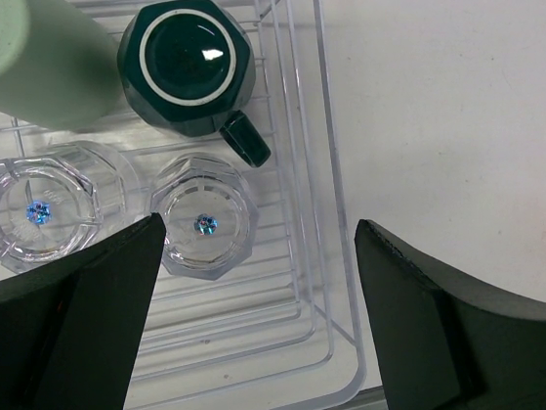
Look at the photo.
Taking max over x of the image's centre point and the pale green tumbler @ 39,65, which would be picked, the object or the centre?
The centre.
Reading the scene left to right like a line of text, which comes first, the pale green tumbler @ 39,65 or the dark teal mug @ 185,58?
The pale green tumbler.
